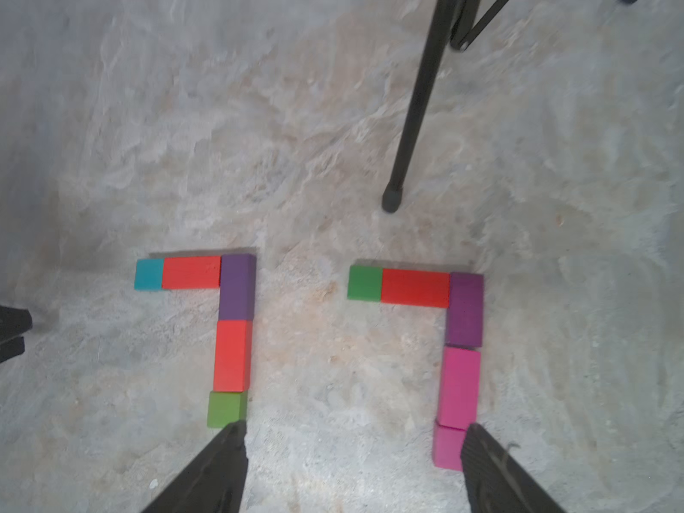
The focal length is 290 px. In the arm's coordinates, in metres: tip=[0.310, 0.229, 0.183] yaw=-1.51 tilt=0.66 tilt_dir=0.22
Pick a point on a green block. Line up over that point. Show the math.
Green block: at (365, 276)
Where the gripper would land: (378, 364)
Offset right in the image ~ -0.009 m
Offset up in the image ~ 0.075 m
Image right, in the arm's axes = (cos(yaw), sin(yaw)) = (cos(-1.51), sin(-1.51)) = (0.061, -0.998)
Image up, in the arm's axes = (-sin(yaw), cos(yaw)) = (0.998, 0.061)
Move = offset right * image right + offset up * image up = -0.009 * (0.061, -0.998) + 0.075 * (0.998, 0.061) = (0.074, 0.014) m
Goal = tip + move = (0.310, 0.229) + (0.074, 0.014) = (0.384, 0.243) m
Length of the move = sqrt(0.074**2 + 0.014**2) = 0.075 m
Already lined up (within 0.02 m)? 0.075 >= 0.02, so no
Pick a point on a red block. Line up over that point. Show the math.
Red block: at (408, 286)
Where the gripper would land: (378, 364)
Offset right in the image ~ 0.029 m
Offset up in the image ~ 0.064 m
Image right, in the arm's axes = (cos(yaw), sin(yaw)) = (cos(-1.51), sin(-1.51)) = (0.061, -0.998)
Image up, in the arm's axes = (-sin(yaw), cos(yaw)) = (0.998, 0.061)
Move = offset right * image right + offset up * image up = 0.029 * (0.061, -0.998) + 0.064 * (0.998, 0.061) = (0.066, -0.025) m
Goal = tip + move = (0.310, 0.229) + (0.066, -0.025) = (0.376, 0.204) m
Length of the move = sqrt(0.066**2 + (-0.025)**2) = 0.071 m
Already lined up (within 0.02 m)? 0.071 >= 0.02, so no
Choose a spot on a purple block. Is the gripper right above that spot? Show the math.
Purple block: at (236, 308)
Where the gripper would land: (378, 364)
Offset right in the image ~ -0.132 m
Offset up in the image ~ 0.048 m
Image right, in the arm's axes = (cos(yaw), sin(yaw)) = (cos(-1.51), sin(-1.51)) = (0.061, -0.998)
Image up, in the arm's axes = (-sin(yaw), cos(yaw)) = (0.998, 0.061)
Move = offset right * image right + offset up * image up = -0.132 * (0.061, -0.998) + 0.048 * (0.998, 0.061) = (0.040, 0.135) m
Goal = tip + move = (0.310, 0.229) + (0.040, 0.135) = (0.350, 0.364) m
Length of the move = sqrt(0.040**2 + 0.135**2) = 0.141 m
Lined up (within 0.02 m)? 0.141 >= 0.02, so no
